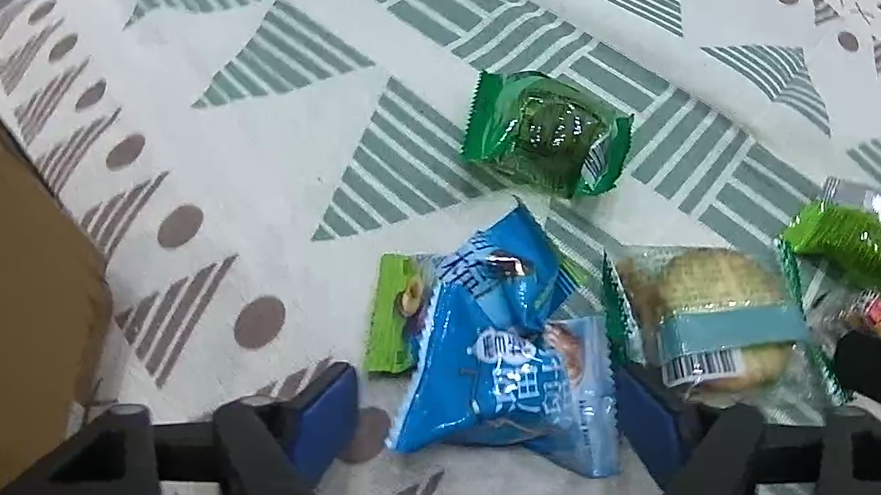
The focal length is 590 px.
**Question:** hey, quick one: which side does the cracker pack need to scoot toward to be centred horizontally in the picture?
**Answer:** left

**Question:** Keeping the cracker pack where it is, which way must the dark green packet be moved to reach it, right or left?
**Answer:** right

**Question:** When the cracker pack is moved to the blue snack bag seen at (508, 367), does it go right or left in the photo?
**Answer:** left

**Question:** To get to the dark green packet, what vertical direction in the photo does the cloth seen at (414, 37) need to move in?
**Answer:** down

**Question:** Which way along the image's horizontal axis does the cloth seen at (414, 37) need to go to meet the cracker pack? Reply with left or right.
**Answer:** right

